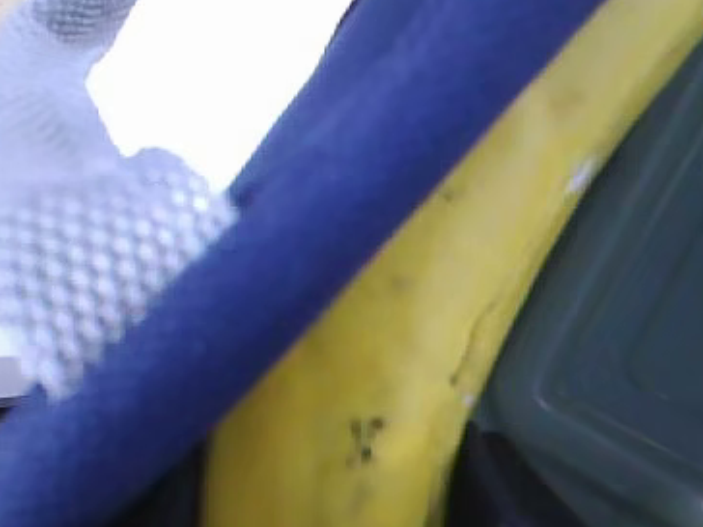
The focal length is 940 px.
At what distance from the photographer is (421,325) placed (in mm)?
95

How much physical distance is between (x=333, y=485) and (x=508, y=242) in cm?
3.0

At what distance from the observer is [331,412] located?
9.4 cm

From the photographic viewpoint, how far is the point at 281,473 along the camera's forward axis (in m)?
0.094

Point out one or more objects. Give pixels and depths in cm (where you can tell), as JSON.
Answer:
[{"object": "banana", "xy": [369, 448], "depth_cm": 9.5}, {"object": "lunch box", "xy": [698, 390]}]

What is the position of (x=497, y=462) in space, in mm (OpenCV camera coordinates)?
(16, 22, 105)

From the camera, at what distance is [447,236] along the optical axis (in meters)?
0.095

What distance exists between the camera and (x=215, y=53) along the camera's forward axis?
0.313 m

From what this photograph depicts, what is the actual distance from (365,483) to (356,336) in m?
0.015

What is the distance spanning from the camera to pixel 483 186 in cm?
9.5

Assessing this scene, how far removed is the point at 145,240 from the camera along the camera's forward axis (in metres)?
0.085

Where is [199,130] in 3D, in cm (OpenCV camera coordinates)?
(-4.9, -4.3, 30.8)

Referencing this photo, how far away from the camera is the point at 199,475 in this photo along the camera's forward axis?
10.5 cm

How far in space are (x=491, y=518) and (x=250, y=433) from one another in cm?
2.6
